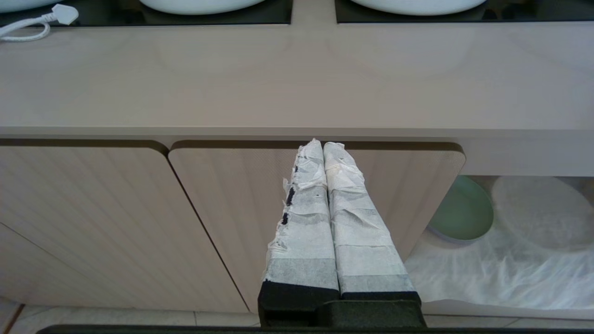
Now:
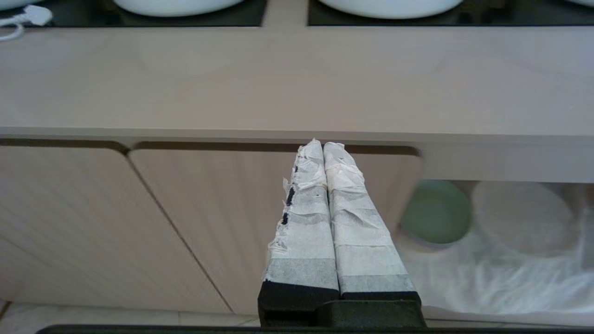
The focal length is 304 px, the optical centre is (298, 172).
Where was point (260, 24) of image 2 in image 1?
[288, 21]
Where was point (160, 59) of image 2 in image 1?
[192, 57]
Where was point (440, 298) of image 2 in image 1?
[461, 293]
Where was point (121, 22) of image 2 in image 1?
[144, 21]
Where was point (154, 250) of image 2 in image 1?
[179, 250]
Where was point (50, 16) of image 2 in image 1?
[76, 14]
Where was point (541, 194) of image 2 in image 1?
[560, 189]
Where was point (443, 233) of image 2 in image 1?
[465, 229]
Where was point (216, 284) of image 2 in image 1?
[238, 283]
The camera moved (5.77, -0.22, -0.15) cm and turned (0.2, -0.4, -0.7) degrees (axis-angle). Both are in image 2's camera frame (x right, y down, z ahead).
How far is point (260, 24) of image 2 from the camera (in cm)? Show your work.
Same point in image 1: (288, 21)
Lens distortion: small
Without the rotation = (288, 21) rotated by (-0.2, 0.4, 0.7) degrees = (292, 22)
Disparity in x = 292 - 260 = 32 px
Pixels from centre = 292 - 298 = -6 px
Depth = (focal length * move right - pixels from centre * move ahead) / disparity = (304 * 5.77 - (-6) * (-0.15)) / 32 = (1754.08 - 0.9) / 32 = 1753.18 / 32 = 54.8 cm
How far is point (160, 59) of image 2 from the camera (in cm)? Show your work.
Same point in image 1: (192, 57)
Lens distortion: small
Without the rotation = (192, 57) rotated by (-0.2, 0.4, 0.7) degrees = (196, 57)
Disparity in x = 196 - 160 = 36 px
Pixels from centre = 196 - 298 = -102 px
Depth = (focal length * move right - pixels from centre * move ahead) / disparity = (304 * 5.77 - (-102) * (-0.15)) / 36 = (1754.08 - 15.3) / 36 = 1738.78 / 36 = 48.3 cm
